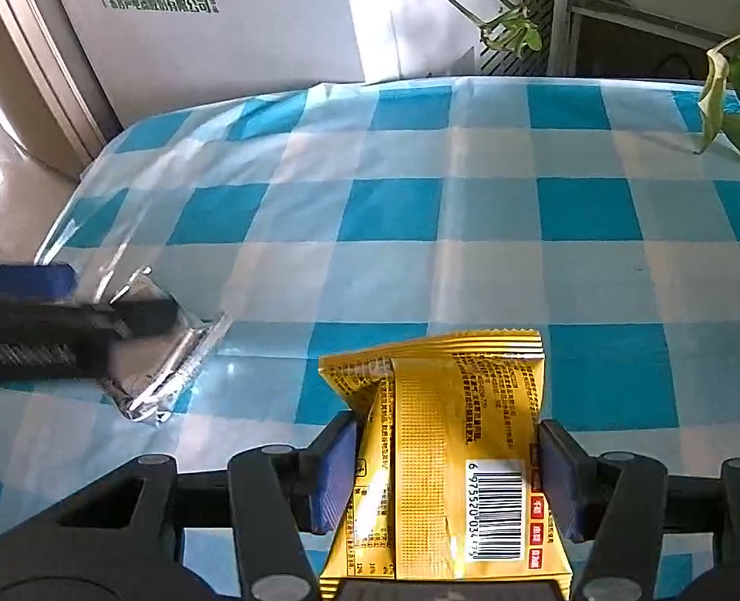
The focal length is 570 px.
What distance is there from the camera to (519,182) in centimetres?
32.6

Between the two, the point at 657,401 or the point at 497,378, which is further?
the point at 657,401

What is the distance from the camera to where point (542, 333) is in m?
0.258

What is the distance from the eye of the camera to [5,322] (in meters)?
0.152

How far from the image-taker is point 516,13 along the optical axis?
32.8 centimetres

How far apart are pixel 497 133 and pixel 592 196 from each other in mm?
85

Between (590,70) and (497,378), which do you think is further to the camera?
(590,70)

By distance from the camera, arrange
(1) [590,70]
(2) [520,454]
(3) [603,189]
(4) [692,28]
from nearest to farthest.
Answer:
(2) [520,454], (3) [603,189], (4) [692,28], (1) [590,70]

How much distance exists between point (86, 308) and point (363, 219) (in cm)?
17.7

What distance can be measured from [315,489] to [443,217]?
0.236m

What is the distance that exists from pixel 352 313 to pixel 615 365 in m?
0.128

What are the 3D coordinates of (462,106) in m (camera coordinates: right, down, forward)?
(0.063, -0.138, 0.388)

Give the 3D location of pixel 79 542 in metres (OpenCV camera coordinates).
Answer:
(-0.039, 0.031, 0.063)

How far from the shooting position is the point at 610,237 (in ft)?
0.942

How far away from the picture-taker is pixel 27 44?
2.104ft

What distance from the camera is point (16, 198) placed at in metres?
0.940

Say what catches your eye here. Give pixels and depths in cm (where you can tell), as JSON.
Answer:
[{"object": "flat yellow snack packet", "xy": [459, 443], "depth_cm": 12.3}, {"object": "foil packet", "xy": [173, 366]}]

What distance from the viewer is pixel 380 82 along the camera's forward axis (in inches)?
16.78
